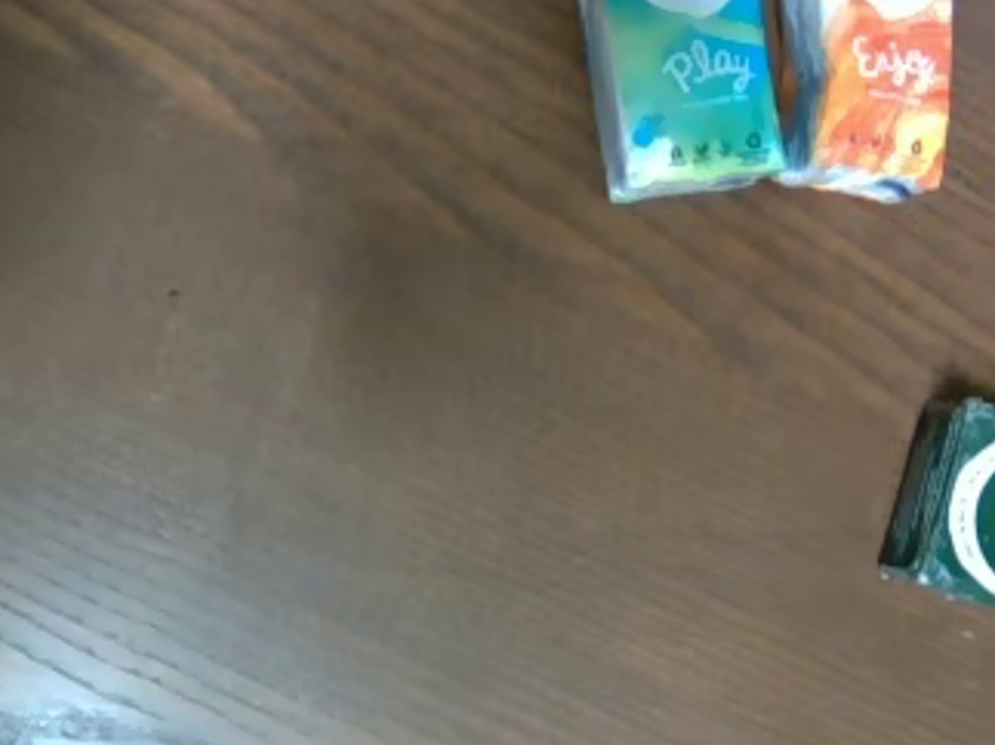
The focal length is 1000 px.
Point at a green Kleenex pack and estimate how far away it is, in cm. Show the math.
Location: (676, 7)
Endpoints: (592, 78), (769, 54)
Size in the image = sqrt((769 - 592)^2 + (78 - 54)^2) = 179 px
Physical size: about 5.3 cm
Depth = focal length * physical size / size in the image = 1000 * 5.3 / 179 = 29.6 cm
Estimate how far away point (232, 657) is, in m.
0.321
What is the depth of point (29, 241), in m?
0.309
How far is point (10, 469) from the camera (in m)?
0.311
